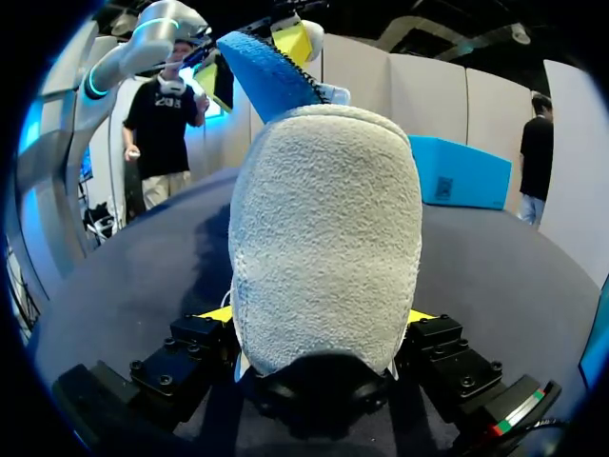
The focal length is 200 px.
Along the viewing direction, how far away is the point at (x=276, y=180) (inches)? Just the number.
2.2
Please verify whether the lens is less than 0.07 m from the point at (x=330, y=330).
yes
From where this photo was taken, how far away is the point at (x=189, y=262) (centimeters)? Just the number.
18.9
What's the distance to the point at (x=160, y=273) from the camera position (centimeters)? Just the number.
16.6
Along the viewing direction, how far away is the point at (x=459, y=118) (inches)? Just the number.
52.6
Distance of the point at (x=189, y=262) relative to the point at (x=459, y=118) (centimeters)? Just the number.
222.3
